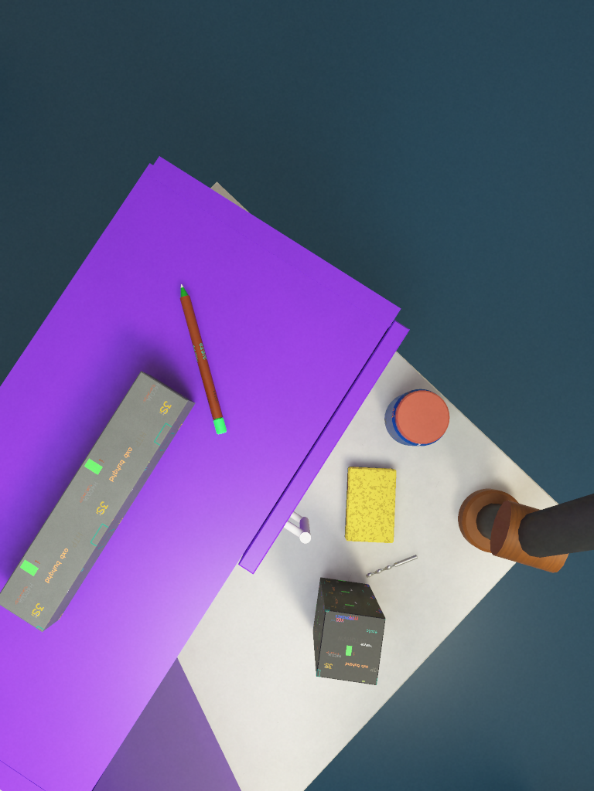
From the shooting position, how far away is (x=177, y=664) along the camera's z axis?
3.285 feet

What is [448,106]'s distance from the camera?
6.505 ft

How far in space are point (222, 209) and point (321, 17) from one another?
1.66 meters

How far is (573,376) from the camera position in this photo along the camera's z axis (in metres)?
1.94

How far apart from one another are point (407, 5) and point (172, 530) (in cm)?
187.1

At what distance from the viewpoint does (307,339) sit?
58.1 centimetres

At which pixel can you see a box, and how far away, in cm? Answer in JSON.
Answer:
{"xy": [347, 632], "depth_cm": 82.5}

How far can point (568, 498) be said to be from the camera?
6.294ft

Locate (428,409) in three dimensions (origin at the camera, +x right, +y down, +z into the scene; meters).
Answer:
(0.164, 0.018, 0.931)

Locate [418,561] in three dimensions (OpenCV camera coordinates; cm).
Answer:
(16.7, 22.8, 102.6)

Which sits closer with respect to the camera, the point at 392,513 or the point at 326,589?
the point at 326,589

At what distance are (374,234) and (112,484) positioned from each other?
5.067 feet

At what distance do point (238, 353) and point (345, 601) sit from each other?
1.397ft

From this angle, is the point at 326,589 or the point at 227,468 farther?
the point at 326,589

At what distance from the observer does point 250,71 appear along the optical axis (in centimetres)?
199.0

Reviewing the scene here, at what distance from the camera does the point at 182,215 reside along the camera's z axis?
0.59 metres

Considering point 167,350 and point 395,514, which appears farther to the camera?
point 395,514

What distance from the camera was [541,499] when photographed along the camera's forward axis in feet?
3.38
